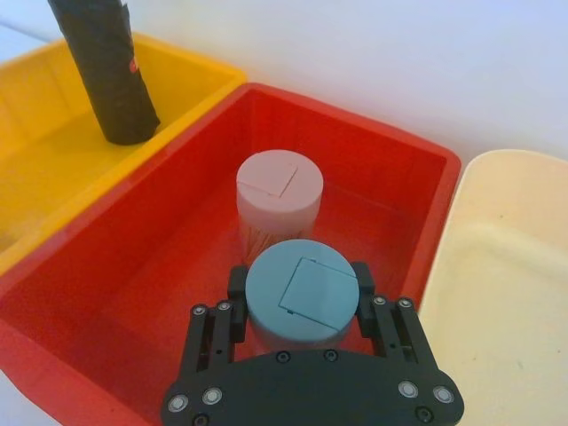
Input: What's the 3D distance the spot at [390, 22] to the spot at [211, 147]?
Output: Approximately 6.5 inches.
Input: Depth estimate for the pink-lidded jar, please.
Output: Around 7.5 inches.
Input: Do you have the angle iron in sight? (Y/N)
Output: N
